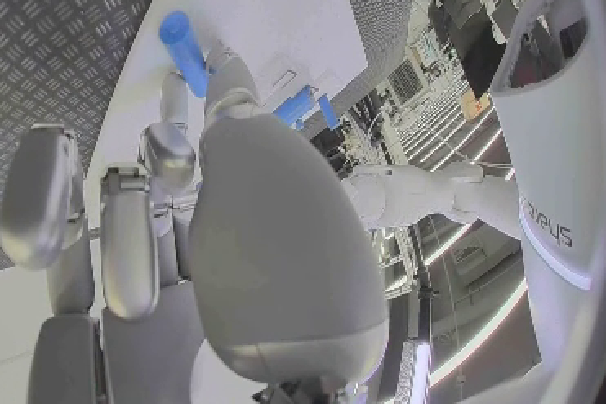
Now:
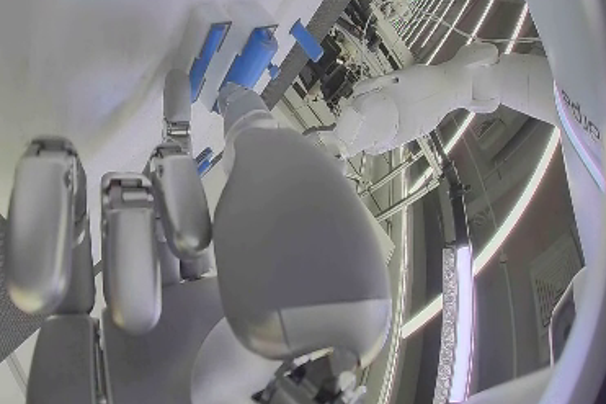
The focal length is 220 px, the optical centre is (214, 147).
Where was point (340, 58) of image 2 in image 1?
[342, 146]
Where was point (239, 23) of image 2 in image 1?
[296, 76]
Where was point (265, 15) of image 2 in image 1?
[310, 79]
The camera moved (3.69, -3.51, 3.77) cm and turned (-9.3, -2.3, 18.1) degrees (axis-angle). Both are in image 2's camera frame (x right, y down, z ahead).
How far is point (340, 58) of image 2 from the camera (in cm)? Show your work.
Same point in image 1: (342, 146)
Lens distortion: too large to triangulate
Estimated depth ≈ 153.5 cm
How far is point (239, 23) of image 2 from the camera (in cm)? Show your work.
Same point in image 1: (296, 76)
Lens distortion: too large to triangulate
Estimated depth ≈ 11.7 cm
